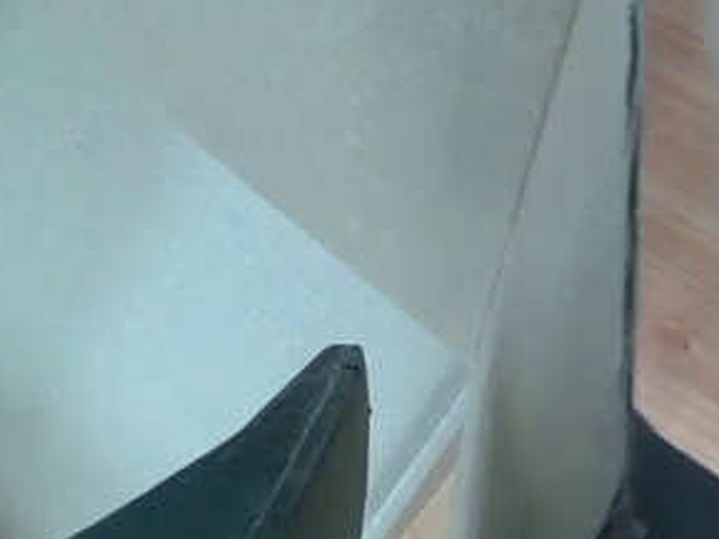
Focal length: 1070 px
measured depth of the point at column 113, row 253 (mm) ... 355
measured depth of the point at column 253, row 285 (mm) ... 337
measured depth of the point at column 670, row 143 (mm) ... 289
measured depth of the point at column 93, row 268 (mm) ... 358
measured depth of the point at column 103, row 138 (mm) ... 353
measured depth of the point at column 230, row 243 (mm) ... 339
